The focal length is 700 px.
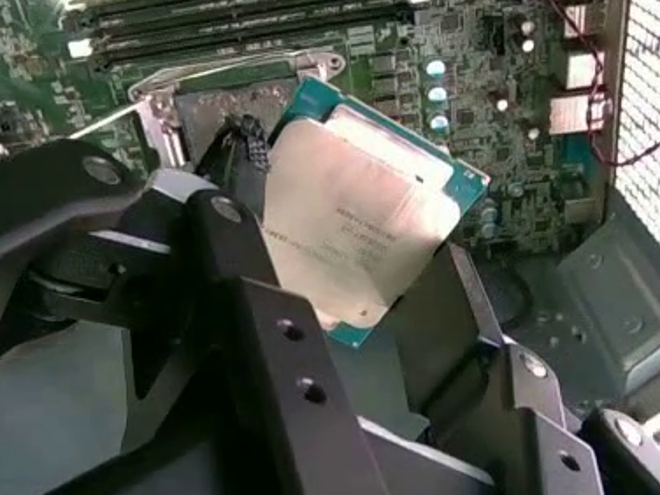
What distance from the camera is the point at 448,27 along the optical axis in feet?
1.031

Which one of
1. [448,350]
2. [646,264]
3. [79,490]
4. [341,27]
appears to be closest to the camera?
[79,490]

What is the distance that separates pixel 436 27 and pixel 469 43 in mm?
17

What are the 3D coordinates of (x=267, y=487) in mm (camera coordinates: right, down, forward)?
(-6, 24, 70)

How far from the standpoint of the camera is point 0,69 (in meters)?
0.321

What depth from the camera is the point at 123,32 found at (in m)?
0.309

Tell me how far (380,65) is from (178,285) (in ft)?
0.759

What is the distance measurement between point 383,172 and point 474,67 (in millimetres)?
197

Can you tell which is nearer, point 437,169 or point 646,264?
point 437,169

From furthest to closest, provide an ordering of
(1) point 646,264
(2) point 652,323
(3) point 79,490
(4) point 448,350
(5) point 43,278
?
(1) point 646,264, (2) point 652,323, (4) point 448,350, (5) point 43,278, (3) point 79,490

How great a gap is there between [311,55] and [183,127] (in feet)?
0.230

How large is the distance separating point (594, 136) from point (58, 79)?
25.1 cm

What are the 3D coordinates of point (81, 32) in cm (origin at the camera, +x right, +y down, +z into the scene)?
(-11.0, -9.6, 30.5)

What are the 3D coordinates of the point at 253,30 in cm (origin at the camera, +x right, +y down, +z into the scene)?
(-3.4, -9.7, 31.2)

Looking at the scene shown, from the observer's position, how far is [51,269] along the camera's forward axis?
0.101 m

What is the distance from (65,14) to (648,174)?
0.247m

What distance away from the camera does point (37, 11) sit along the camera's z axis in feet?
1.012

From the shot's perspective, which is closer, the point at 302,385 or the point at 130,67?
the point at 302,385

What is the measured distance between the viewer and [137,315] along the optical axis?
0.110 m

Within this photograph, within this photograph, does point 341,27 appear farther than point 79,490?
Yes

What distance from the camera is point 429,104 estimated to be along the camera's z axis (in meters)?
0.334

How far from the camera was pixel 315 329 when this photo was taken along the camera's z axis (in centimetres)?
9.3

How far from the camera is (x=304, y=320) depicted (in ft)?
0.306
